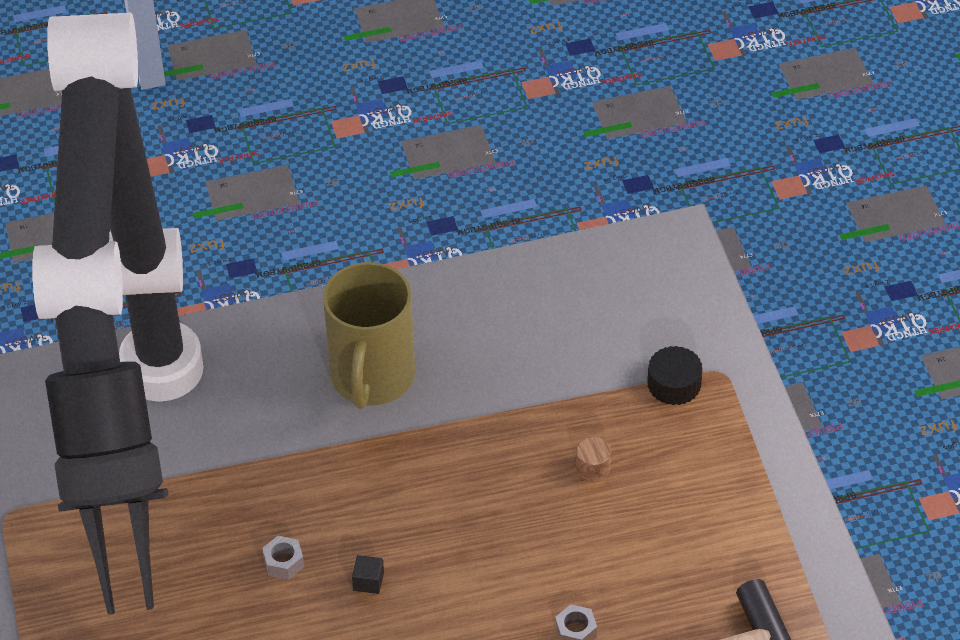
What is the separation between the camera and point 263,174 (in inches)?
152.61

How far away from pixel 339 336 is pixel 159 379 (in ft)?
0.58

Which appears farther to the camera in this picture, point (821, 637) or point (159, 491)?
point (821, 637)

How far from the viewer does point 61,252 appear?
2.04 meters

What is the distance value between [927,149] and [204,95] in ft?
3.54

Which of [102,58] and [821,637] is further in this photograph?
[821,637]

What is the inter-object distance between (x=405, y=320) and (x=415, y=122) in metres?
1.58

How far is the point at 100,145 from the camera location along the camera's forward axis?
2027mm

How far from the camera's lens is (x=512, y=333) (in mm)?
2499

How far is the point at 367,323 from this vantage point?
8.118 ft

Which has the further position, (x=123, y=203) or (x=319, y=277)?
(x=319, y=277)

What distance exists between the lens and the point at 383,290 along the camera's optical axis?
2435 millimetres

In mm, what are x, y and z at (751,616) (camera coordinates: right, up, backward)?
(232, -254, -2268)

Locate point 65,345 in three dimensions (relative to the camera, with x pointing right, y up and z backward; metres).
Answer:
(-0.320, -0.020, -2.045)

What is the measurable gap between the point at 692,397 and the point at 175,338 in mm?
477

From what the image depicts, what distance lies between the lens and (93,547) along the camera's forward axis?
2.07 metres

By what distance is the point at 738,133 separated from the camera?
12.847ft
